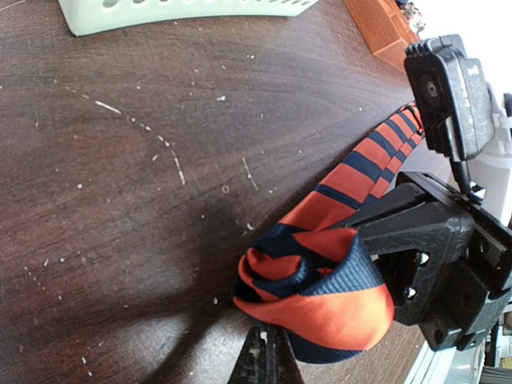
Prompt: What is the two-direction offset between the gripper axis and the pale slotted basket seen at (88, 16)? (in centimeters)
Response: 7.5 cm left and 12.4 cm up

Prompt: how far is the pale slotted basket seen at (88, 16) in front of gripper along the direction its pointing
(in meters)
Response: 0.040 m

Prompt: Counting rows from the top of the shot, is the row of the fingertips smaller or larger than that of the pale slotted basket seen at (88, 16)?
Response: larger

